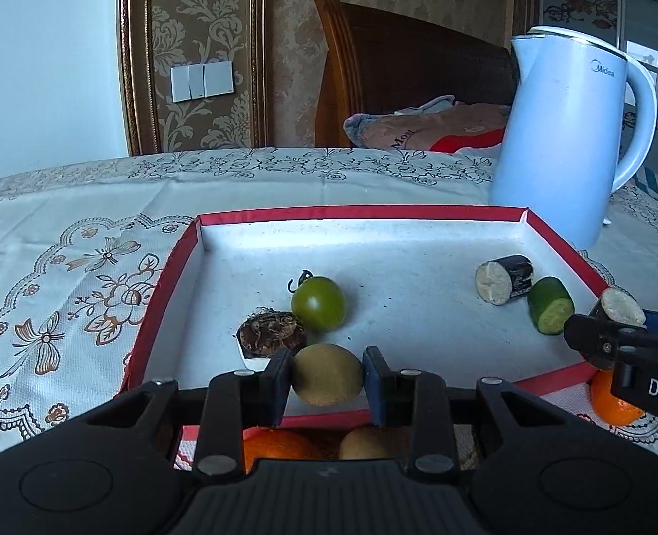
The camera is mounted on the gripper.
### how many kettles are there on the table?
just one

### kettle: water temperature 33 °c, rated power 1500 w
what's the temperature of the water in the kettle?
the water in the kettle is at 33 °c.

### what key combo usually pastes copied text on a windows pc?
ctrl + v

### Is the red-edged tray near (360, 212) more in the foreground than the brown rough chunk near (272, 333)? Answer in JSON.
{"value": false}

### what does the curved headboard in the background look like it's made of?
dark brown wood

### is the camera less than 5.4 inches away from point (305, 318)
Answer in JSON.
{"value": false}

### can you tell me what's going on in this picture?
a black gripper is holding a round brownish object over a red-edged white tray with some produce in it, on a table with a patterned cloth and a light blue kettle.

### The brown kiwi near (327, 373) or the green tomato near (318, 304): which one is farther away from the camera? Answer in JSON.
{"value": "green tomato"}

